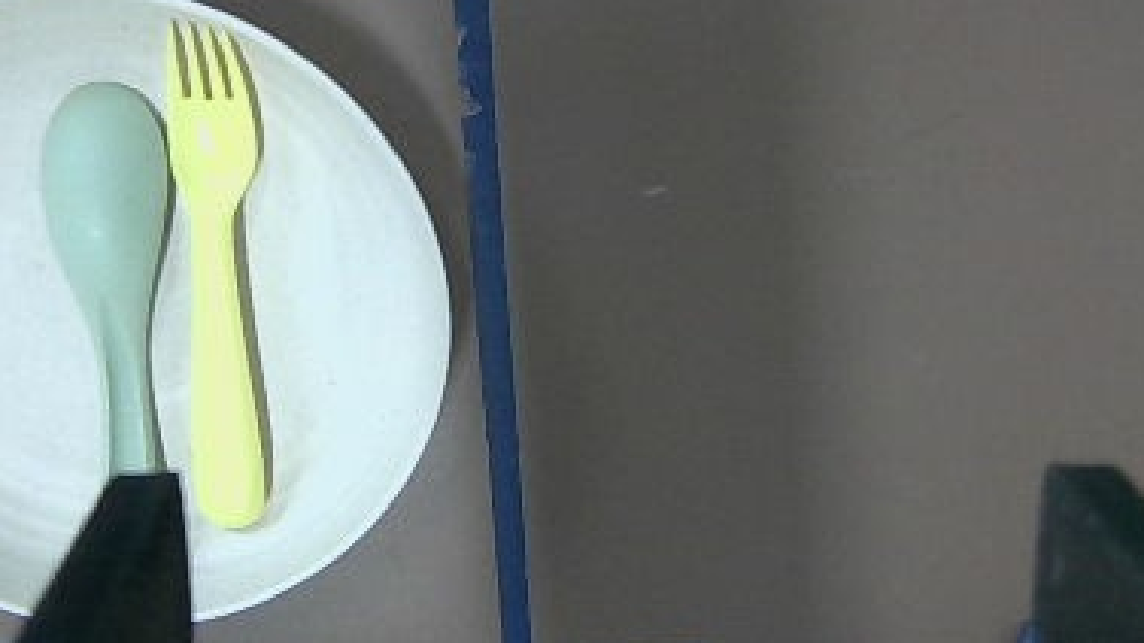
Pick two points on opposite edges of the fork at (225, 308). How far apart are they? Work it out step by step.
Physical size ≈ 15.3 cm
Edges: (206, 29), (240, 525)
Apparent size = √((240 - 206)² + (525 - 29)²) = 497 px
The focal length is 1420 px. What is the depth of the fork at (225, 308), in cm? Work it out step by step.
Depth = focal length · physical size / apparent size = 1420 · 15.3 / 497 = 43.7 cm
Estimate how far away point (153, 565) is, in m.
0.130
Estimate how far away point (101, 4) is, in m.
0.390
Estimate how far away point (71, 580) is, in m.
0.120
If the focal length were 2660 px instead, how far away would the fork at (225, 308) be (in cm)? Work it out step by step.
Depth = focal length · physical size / apparent size = 2660 · 15.3 / 497 = 81.9 cm
